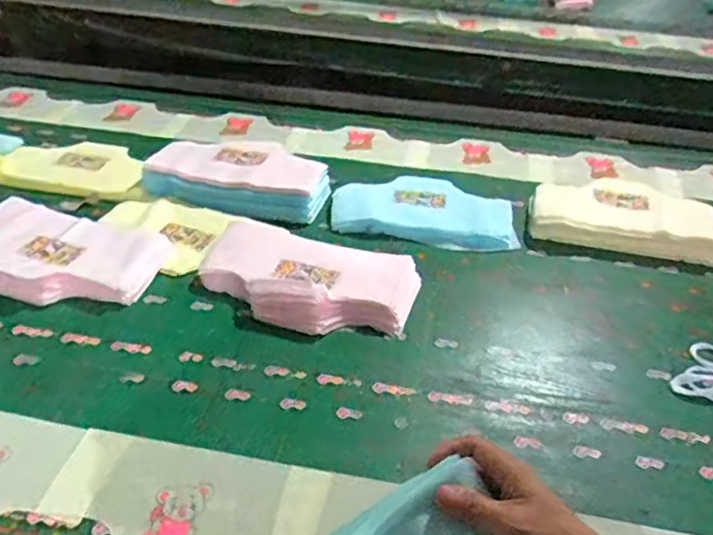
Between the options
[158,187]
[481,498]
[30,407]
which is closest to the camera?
[481,498]

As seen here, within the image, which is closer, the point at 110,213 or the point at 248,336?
the point at 248,336

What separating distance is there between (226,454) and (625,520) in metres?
0.469

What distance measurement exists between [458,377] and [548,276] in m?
0.277

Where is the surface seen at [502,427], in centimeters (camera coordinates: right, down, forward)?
(18.7, 20.4, 76.2)

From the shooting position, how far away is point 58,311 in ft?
2.987

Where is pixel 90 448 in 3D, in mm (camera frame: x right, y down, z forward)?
(-322, 220, 742)

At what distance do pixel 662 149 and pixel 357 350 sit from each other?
919 mm

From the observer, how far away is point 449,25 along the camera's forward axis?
5.823ft

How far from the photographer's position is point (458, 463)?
0.471 metres

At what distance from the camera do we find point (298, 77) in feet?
6.547

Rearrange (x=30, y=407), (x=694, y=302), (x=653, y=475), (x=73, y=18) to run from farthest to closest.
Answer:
1. (x=73, y=18)
2. (x=694, y=302)
3. (x=30, y=407)
4. (x=653, y=475)

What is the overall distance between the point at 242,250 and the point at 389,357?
29.7cm

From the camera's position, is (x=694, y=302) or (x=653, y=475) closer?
(x=653, y=475)

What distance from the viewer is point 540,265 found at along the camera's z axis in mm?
1013

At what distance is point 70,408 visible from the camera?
79.5cm

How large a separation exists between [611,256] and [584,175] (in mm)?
297

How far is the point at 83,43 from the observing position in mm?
2051

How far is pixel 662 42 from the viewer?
68.31 inches

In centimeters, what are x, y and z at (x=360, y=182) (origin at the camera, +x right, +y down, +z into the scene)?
(0.7, -16.4, 116.0)

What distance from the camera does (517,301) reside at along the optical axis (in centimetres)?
93.7

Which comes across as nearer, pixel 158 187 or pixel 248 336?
pixel 248 336

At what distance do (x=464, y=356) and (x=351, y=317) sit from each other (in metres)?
0.174
